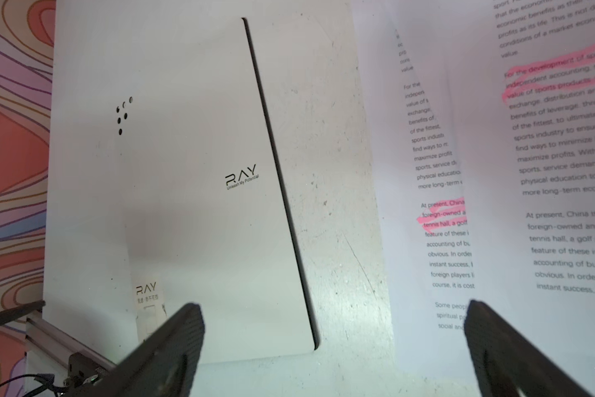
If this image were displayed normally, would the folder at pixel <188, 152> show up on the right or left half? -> left
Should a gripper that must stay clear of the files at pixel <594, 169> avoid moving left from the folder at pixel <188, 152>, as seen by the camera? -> no
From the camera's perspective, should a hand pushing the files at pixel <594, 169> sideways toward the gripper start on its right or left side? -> right
